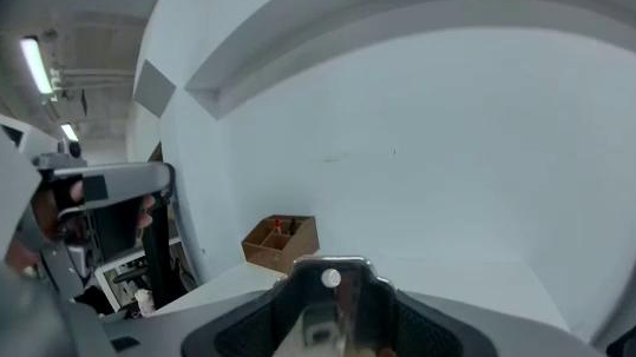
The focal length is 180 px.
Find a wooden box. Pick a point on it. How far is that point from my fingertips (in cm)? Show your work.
Where the fingertips would meet: at (322, 290), depth ≈ 10.7 cm
Wooden box: at (267, 248), depth ≈ 46.9 cm
Forward = object depth − fingertip depth = 46.9 − 10.7 = 36.2 cm
Right of the fingertips ≈ -17.5 cm
Down from the fingertips ≈ 6.2 cm
Total distance = √(forward² + right² + down²) = √(36.2² + (-17.5)² + 6.2²) = 40.7 cm
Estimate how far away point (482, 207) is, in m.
0.335
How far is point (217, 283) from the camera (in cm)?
42.9
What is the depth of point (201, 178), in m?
0.662
